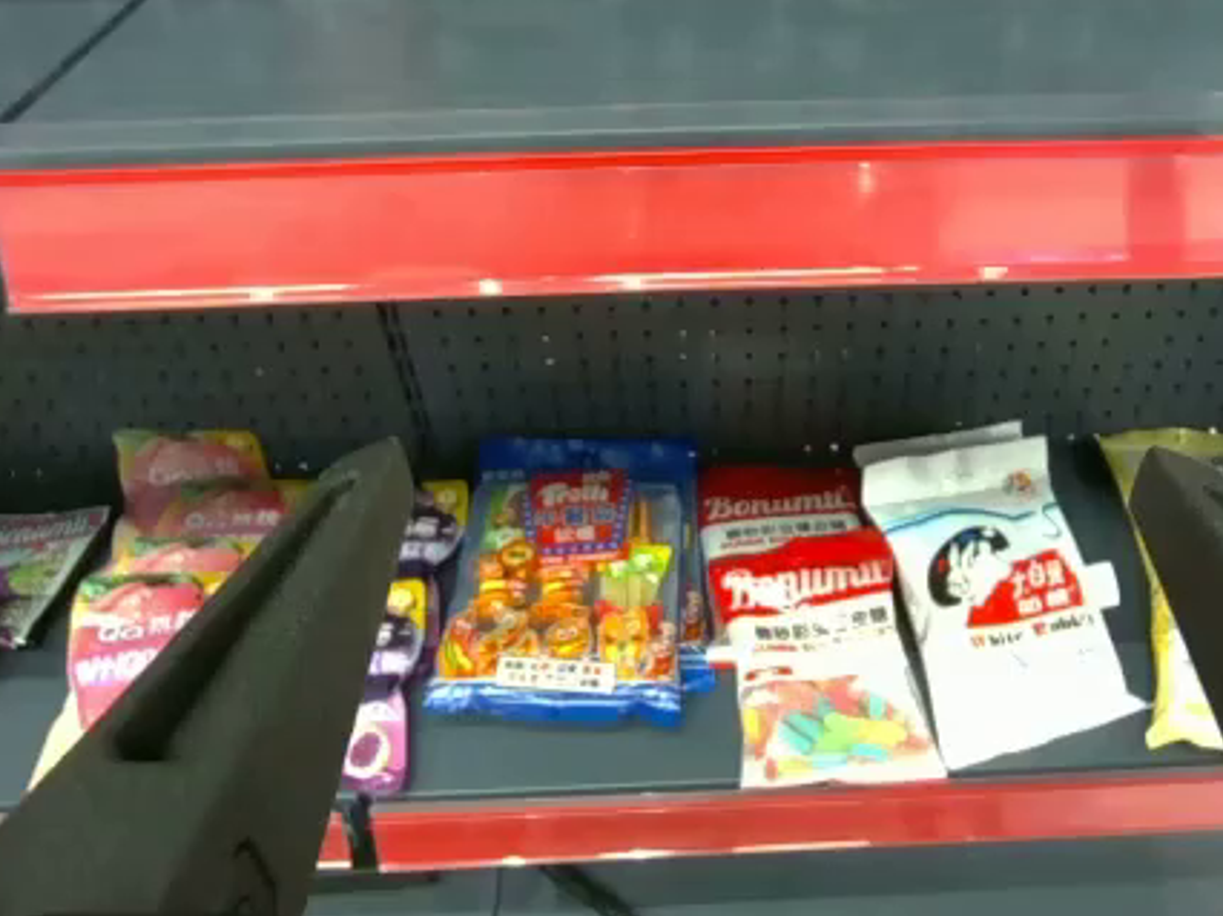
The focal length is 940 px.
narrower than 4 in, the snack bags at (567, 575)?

No.

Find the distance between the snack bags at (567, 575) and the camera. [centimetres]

64.9

